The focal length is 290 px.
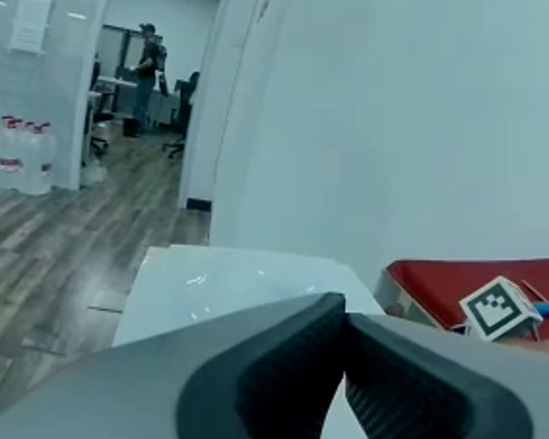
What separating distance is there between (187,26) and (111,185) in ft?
11.059

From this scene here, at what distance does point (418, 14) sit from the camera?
462 millimetres

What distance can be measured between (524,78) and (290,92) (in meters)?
0.678

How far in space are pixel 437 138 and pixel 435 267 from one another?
339 mm

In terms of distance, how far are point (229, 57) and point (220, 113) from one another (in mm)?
457

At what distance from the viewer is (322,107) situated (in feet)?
1.705

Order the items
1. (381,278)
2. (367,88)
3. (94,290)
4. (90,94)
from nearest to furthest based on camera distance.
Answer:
(367,88) → (381,278) → (94,290) → (90,94)

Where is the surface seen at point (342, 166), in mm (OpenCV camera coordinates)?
(136, -108, 576)

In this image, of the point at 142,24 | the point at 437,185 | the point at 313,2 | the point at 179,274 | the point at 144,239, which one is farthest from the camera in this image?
the point at 142,24

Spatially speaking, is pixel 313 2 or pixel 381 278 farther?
pixel 381 278

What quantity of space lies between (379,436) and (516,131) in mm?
893

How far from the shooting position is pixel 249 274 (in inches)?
14.50

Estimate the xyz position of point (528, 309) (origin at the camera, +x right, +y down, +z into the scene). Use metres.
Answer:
(0.300, 0.125, 0.273)

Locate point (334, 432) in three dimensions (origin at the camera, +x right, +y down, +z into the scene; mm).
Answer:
(38, 164, 201)

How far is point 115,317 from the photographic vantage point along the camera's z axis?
1329mm

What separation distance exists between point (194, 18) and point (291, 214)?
17.118ft

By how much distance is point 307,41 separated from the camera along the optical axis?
0.465 meters

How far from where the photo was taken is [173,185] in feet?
9.933

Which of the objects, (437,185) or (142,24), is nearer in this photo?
(437,185)

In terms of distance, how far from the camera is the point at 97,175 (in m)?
2.720

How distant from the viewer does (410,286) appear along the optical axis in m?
0.643

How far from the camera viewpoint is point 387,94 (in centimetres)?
52.7

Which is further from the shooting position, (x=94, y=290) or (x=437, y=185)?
(x=94, y=290)
